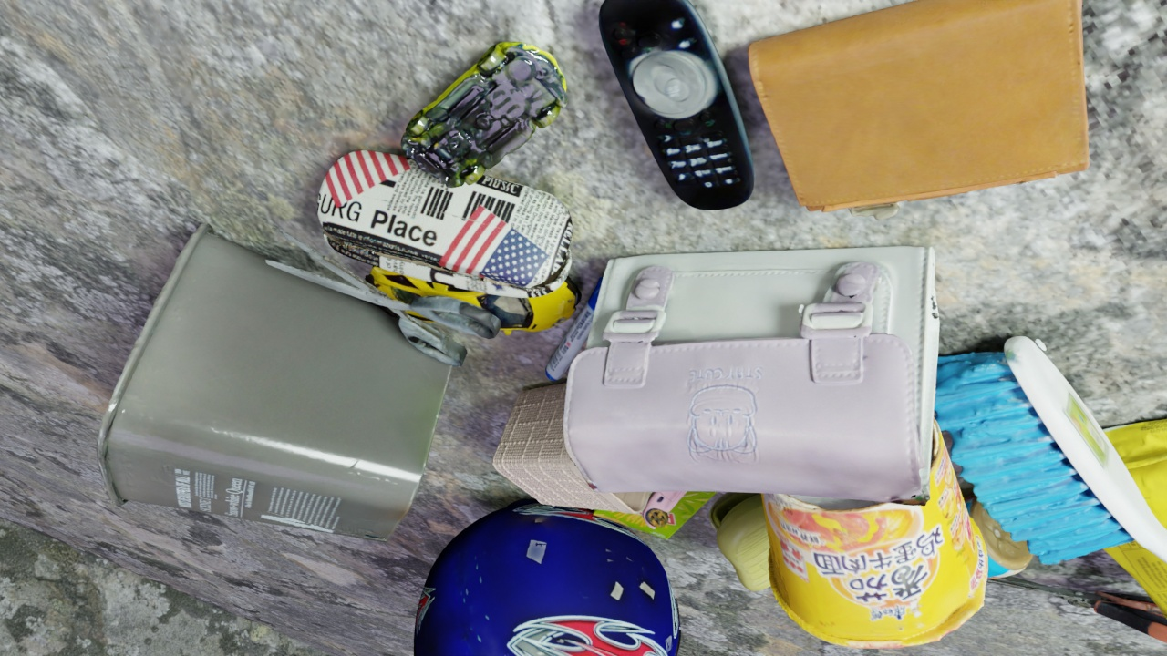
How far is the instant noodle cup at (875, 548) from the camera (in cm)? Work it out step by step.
Opposite edges: (774, 596), (972, 520)
Real size across the line of sight ≈ 13.3 cm
Apparent size = √((972 - 774)² + (596 - 520)²) = 212 px
Focal length ≈ 840 px
Depth = focal length · real size / apparent size = 840 · 13.3 / 212 = 52.7 cm
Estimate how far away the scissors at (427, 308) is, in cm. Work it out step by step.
Opposite edges: (278, 262), (472, 334)
Real size across the line of sight ≈ 14.5 cm
Apparent size = √((472 - 278)² + (334 - 262)²) = 207 px
Depth = focal length · real size / apparent size = 840 · 14.5 / 207 = 58.8 cm
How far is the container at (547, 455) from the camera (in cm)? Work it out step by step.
Opposite edges: (529, 388), (626, 513)
Real size across the line of sight ≈ 13.4 cm
Apparent size = √((626 - 529)² + (513 - 388)²) = 158 px
Depth = focal length · real size / apparent size = 840 · 13.4 / 158 = 71.2 cm
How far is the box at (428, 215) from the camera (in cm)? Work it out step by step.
Opposite edges: (317, 197), (569, 257)
Real size across the line of sight ≈ 15.9 cm
Apparent size = √((569 - 317)² + (257 - 197)²) = 259 px
Depth = focal length · real size / apparent size = 840 · 15.9 / 259 = 51.6 cm
